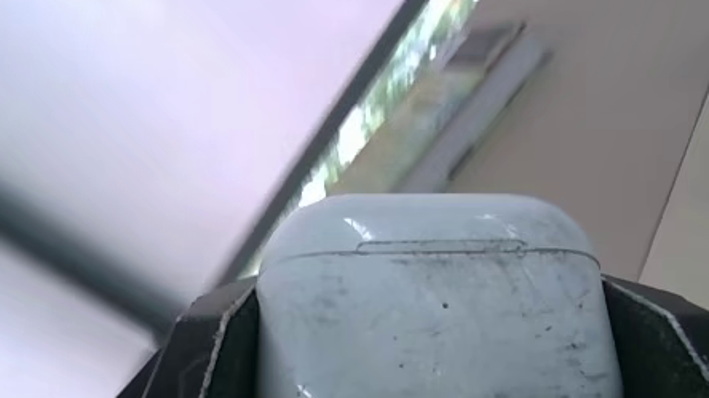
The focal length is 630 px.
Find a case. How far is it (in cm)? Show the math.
Pixel: (438, 338)
Opposite edges: (260, 347), (614, 342)
Size in pixels = √((614 - 260)² + (347 - 342)²) = 354 px
Physical size ≈ 4.8 cm
Distance = focal length × physical size / size in pixels = 630 × 4.8 / 354 = 8.5 cm
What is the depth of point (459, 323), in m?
0.083
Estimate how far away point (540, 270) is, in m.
0.088
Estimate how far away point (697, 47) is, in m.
0.346
